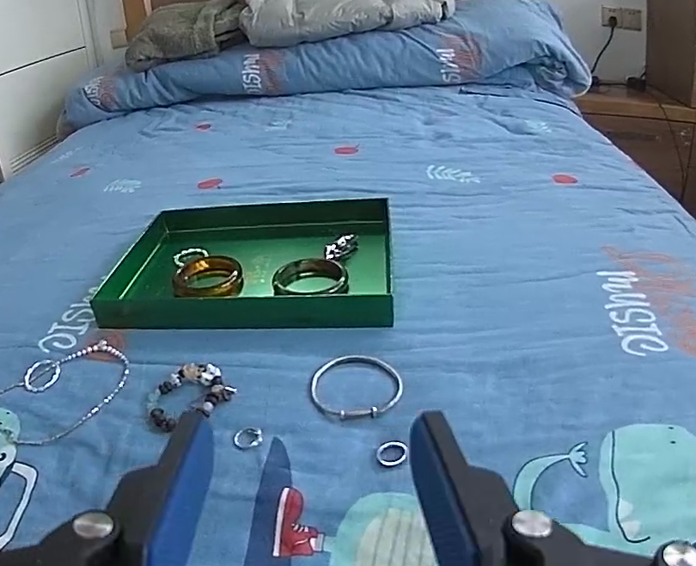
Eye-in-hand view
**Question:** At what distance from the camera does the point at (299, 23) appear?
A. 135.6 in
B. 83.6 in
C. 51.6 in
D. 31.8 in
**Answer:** C.

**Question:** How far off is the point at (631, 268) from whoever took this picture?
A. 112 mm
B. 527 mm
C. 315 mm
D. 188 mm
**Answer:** B.

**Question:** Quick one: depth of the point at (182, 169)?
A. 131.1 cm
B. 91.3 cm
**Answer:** B.

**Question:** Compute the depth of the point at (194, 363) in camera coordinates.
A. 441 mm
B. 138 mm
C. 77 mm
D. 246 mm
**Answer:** A.

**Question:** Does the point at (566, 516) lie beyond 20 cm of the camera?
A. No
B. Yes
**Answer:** B.

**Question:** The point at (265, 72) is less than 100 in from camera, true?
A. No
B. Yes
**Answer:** B.

